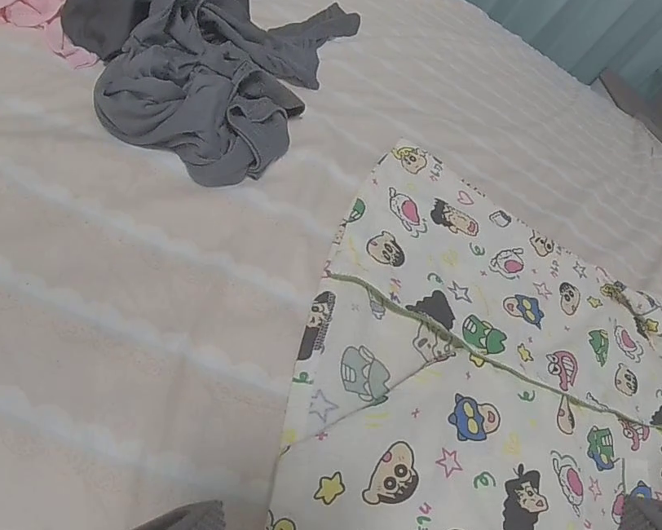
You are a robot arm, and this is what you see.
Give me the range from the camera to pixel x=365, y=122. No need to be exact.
51 cm

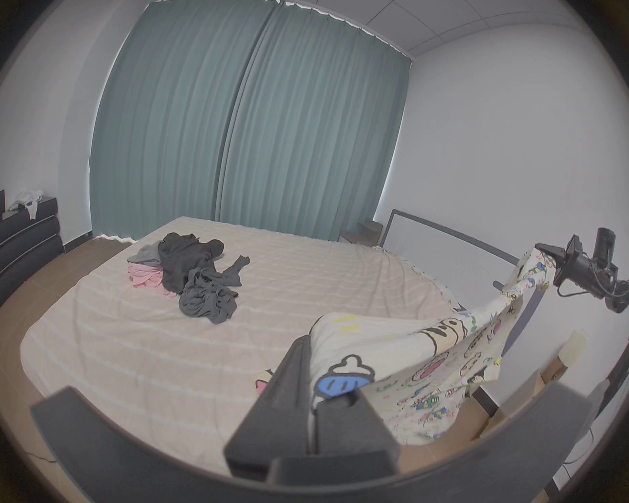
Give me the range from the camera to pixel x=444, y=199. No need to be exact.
115 cm

